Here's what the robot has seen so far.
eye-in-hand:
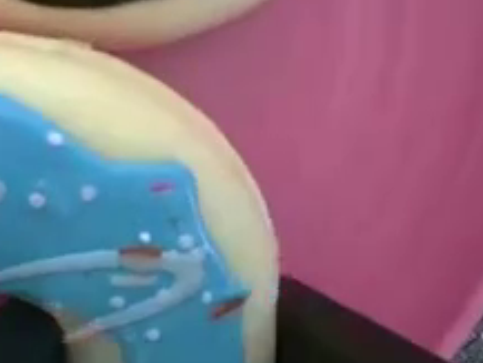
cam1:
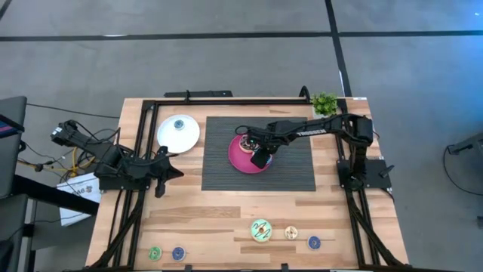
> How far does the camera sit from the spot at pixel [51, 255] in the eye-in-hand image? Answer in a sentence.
The range from the camera to the spot at pixel [51, 255] in the eye-in-hand image is 8.1 cm.
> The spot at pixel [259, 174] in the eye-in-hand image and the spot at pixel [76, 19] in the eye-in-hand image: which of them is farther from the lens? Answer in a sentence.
Of the spot at pixel [259, 174] in the eye-in-hand image and the spot at pixel [76, 19] in the eye-in-hand image, the one with the larger depth is the spot at pixel [259, 174] in the eye-in-hand image.
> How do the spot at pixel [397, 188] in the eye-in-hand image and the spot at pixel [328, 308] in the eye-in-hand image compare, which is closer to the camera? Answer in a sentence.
Of the spot at pixel [328, 308] in the eye-in-hand image and the spot at pixel [397, 188] in the eye-in-hand image, the one nearer the lens is the spot at pixel [328, 308] in the eye-in-hand image.
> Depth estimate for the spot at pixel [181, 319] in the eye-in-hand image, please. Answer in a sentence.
Measured from the camera, the spot at pixel [181, 319] in the eye-in-hand image is 8.8 cm away.
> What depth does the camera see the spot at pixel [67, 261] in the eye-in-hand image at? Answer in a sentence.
The spot at pixel [67, 261] in the eye-in-hand image appears at a camera distance of 8.2 cm.
